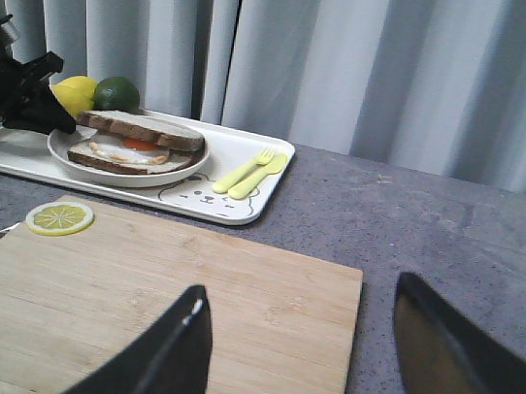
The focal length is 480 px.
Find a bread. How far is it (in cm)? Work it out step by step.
Pixel: (165, 134)
Endpoints: (80, 112), (203, 144)
Size in pixels = sqrt((203 - 80)**2 + (144 - 112)**2) = 127 px
Physical size ~ 16.1 cm
Depth = focal length * physical size / size in pixels = 480 * 16.1 / 127 = 60.9 cm
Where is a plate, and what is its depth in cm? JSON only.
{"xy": [59, 141], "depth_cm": 61.3}
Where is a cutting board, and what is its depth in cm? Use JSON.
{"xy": [72, 297], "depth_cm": 38.0}
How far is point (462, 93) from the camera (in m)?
0.728
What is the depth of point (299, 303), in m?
0.415
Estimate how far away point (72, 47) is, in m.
0.852
